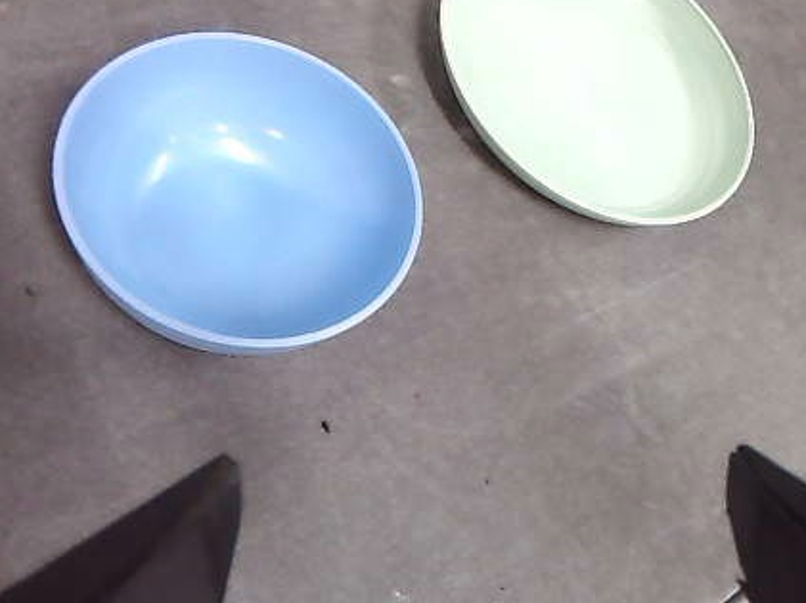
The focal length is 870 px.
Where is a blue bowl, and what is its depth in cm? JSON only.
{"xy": [236, 184], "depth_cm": 37.9}
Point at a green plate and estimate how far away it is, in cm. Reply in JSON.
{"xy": [594, 75], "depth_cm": 51.2}
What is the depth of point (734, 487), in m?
0.118
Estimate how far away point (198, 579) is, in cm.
10.6
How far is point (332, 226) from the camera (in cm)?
38.3
